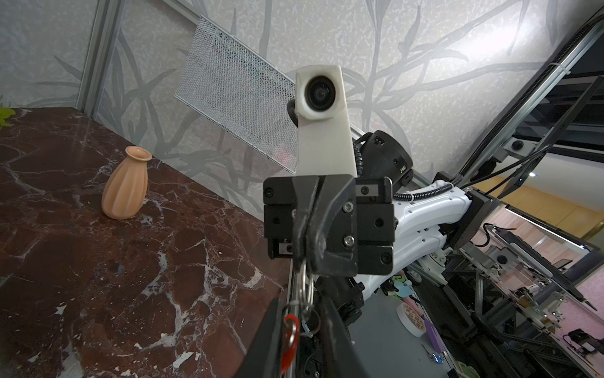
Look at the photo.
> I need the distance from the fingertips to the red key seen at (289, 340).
roughly 2.6 centimetres
